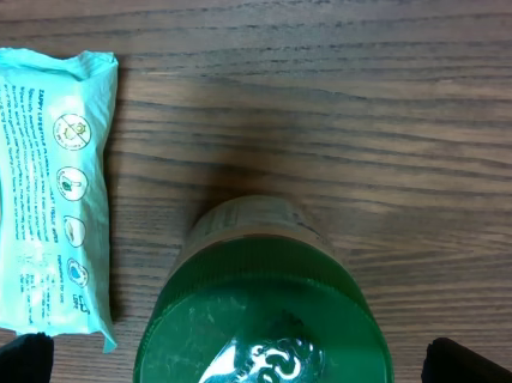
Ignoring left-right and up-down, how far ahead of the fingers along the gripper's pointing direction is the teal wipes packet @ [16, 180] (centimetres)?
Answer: 6.8
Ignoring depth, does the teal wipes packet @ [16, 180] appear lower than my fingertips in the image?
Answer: no
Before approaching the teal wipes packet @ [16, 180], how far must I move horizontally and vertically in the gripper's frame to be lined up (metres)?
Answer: 0.086 left; 0.021 up
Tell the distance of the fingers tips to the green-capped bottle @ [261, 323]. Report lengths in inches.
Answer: 0.5
